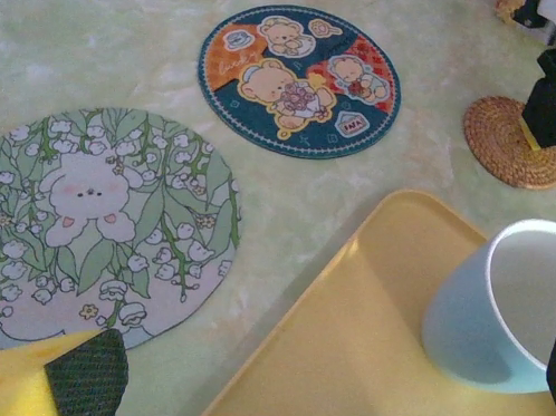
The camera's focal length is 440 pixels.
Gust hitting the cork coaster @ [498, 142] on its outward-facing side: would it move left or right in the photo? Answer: left
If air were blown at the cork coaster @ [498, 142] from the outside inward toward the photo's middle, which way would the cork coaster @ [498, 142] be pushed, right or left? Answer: left
